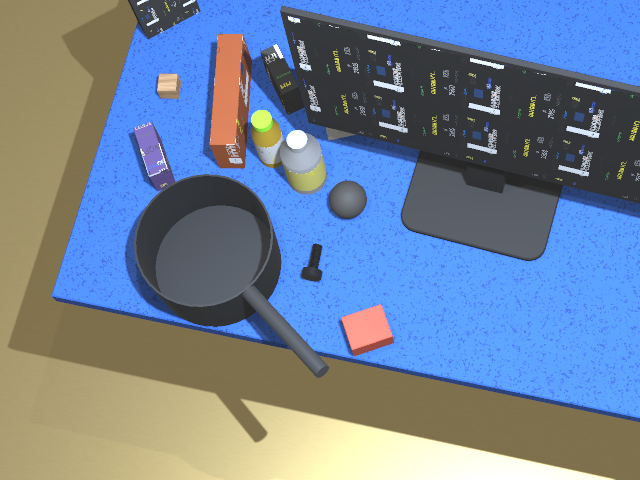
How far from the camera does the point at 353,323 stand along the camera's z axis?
5.869 feet

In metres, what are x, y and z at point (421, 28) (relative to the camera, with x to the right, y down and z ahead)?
(0.161, -0.335, 1.980)

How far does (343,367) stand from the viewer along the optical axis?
2.73 metres

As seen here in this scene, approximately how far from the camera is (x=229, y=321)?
1.83 meters

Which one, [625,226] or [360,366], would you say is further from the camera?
[360,366]

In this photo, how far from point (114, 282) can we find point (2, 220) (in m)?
1.14

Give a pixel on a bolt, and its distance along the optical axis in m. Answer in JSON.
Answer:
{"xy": [313, 265], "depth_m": 1.842}

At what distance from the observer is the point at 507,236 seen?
1840 millimetres

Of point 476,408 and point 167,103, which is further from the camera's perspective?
point 476,408

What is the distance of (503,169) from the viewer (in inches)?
68.96

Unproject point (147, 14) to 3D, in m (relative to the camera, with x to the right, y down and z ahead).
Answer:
(-0.271, -0.354, 1.961)

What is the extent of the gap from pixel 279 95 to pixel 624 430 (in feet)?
3.83

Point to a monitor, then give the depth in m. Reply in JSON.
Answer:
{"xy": [471, 126], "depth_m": 1.649}

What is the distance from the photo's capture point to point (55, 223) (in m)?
2.92

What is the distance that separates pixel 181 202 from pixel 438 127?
420mm

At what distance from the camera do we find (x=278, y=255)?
6.017 feet

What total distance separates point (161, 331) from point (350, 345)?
109.8 centimetres

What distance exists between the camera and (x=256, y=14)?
2.02 m

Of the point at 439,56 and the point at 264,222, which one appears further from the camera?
the point at 264,222
